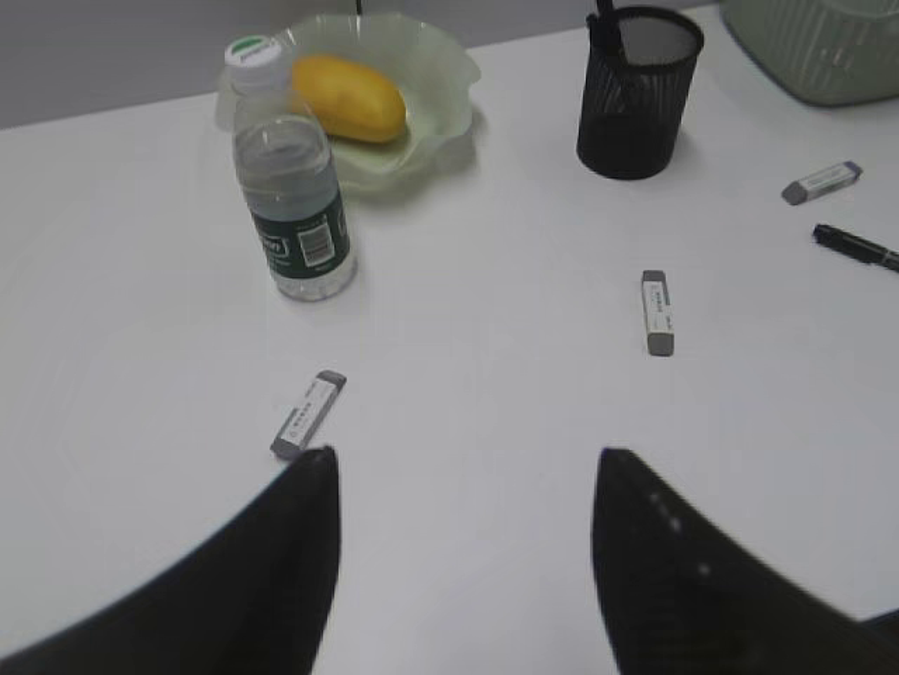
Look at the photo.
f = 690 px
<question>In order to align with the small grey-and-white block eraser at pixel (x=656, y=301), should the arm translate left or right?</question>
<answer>Right</answer>
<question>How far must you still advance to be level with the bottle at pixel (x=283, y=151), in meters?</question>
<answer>0.306 m</answer>
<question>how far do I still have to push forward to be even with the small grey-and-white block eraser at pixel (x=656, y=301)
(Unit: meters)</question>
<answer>0.337 m</answer>
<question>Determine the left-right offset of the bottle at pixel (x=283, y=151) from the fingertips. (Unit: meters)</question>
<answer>Left: 0.101 m</answer>
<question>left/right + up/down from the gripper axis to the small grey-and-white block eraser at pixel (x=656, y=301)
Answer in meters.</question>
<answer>Right: 0.134 m / down: 0.087 m</answer>
